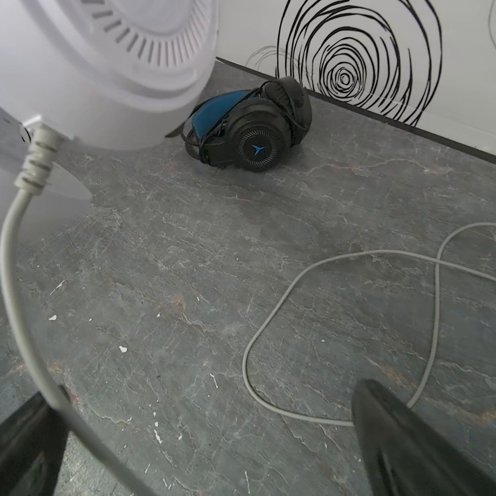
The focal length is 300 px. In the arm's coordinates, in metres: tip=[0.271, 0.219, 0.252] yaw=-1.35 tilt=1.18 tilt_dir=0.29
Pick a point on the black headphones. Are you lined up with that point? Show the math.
Black headphones: at (241, 129)
Going straight down, the gripper lands at: (250, 465)
Gap right in the image ~ 0.028 m, after correcting for the viewing angle (in raw pixels, the point is left of the landing spot)
Gap up in the image ~ 0.351 m
Image right, in the arm's axes = (cos(yaw), sin(yaw)) = (cos(-1.35), sin(-1.35)) = (0.219, -0.976)
Image up, in the arm's axes = (-sin(yaw), cos(yaw)) = (0.976, 0.219)
Move = gap right * image right + gap up * image up = 0.028 * (0.219, -0.976) + 0.351 * (0.976, 0.219) = (0.349, 0.050) m
Target = tip + move = (0.271, 0.219) + (0.349, 0.050) = (0.620, 0.269) m
Distance to move = sqrt(0.349**2 + 0.050**2) = 0.353 m
Lined up (within 0.02 m)? 0.353 >= 0.02, so no
